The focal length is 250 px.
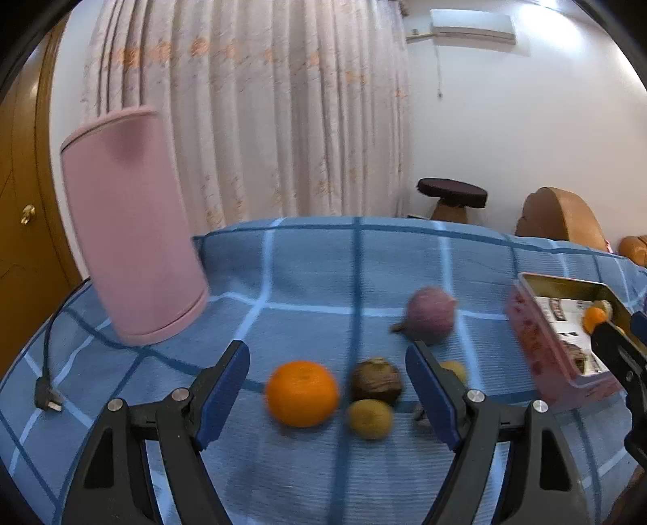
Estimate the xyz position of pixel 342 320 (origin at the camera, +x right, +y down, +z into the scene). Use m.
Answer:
(0.016, 0.041, 0.242)

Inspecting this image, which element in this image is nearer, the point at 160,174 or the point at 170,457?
the point at 170,457

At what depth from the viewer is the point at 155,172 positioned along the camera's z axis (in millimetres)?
173

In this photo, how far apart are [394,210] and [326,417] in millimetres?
2337

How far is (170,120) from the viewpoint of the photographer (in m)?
0.589

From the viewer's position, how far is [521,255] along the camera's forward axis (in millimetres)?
254

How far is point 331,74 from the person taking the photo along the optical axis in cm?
104.7

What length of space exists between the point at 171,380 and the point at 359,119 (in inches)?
67.78

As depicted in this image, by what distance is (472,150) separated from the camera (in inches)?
72.71

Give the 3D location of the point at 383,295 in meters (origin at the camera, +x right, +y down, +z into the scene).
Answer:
(0.061, 0.019, 0.257)

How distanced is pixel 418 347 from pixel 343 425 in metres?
0.086

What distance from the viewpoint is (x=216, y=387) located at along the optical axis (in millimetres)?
77

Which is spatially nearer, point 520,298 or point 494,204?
point 520,298

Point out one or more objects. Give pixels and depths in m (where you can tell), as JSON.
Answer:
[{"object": "purple round fruit", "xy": [431, 315], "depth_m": 0.183}, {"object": "black plug", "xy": [49, 398]}, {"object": "yellow-green fruit", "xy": [370, 418], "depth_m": 0.131}, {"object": "dark brown fruit", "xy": [376, 382], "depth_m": 0.155}, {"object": "tall pink cylinder", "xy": [134, 226], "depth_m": 0.168}, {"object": "small yellowish fruit", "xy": [455, 370]}]

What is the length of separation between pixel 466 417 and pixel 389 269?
0.215 m

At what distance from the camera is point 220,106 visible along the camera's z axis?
2.455 ft

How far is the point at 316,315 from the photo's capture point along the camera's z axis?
24.8 cm

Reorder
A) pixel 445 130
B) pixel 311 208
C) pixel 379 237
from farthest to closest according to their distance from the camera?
1. pixel 445 130
2. pixel 311 208
3. pixel 379 237
